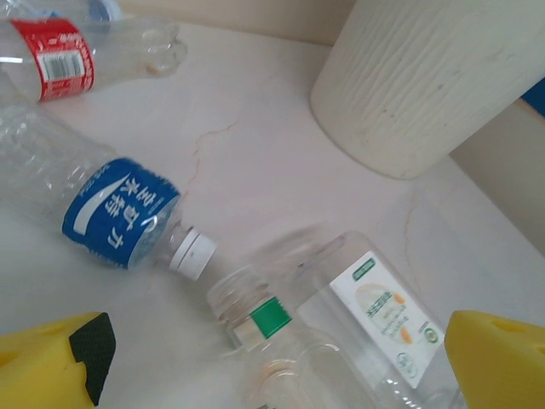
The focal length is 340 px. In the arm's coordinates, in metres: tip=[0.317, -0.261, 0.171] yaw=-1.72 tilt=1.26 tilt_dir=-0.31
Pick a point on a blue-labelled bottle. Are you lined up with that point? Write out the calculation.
Blue-labelled bottle: pixel (120, 213)
Where the gripper would land if lowered vertically: below the image
Gap right in the image ≈ -0.062 m
Gap up in the image ≈ 0.094 m
Image right, in the arm's axes = (cos(yaw), sin(yaw)) = (cos(-1.72), sin(-1.72)) = (-0.149, -0.989)
Image up, in the arm's axes = (-sin(yaw), cos(yaw)) = (0.989, -0.149)
Move = gap right × image right + gap up × image up = -0.062 × (-0.149, -0.989) + 0.094 × (0.989, -0.149) = (0.102, 0.047) m
Target = tip + move = (0.317, -0.261) + (0.102, 0.047) = (0.419, -0.214) m
Distance to move = √(0.102² + 0.047²) = 0.112 m
Lined up (within 0.02 m)? 0.112 ≥ 0.02, so no
